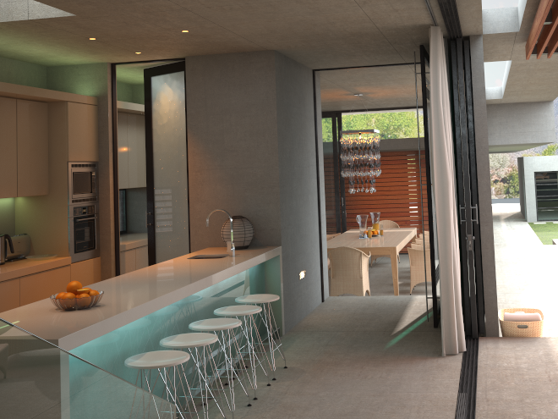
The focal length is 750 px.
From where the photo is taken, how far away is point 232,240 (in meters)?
7.17

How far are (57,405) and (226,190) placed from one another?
21.5 ft

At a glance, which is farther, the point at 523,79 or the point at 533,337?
the point at 523,79

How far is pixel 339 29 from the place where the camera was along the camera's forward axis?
263 inches

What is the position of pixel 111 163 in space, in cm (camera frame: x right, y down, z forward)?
(-184, -51, 839)

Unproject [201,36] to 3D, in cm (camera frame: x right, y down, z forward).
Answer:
(-72, -160, 688)

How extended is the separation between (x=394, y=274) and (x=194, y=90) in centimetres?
471

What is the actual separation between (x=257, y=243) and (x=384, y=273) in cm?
628

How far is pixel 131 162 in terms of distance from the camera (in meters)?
9.62

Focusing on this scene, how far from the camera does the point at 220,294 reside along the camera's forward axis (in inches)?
260

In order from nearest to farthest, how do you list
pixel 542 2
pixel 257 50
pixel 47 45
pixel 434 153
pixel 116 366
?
pixel 116 366 < pixel 542 2 < pixel 434 153 < pixel 47 45 < pixel 257 50

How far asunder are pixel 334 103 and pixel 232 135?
7148 mm

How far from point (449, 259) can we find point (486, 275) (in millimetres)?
867

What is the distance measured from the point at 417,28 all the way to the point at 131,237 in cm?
489

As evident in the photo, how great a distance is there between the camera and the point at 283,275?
26.0ft

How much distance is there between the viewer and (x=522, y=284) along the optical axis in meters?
12.0

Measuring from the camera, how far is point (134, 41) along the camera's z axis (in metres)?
7.01

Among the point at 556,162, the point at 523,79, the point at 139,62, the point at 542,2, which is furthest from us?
the point at 556,162

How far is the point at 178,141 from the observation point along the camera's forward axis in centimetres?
846

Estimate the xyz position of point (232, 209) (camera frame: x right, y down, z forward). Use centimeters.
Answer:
(-48, -1, 799)

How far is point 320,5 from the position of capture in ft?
18.6

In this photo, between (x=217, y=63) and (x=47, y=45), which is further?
(x=217, y=63)

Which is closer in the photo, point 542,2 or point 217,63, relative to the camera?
point 542,2
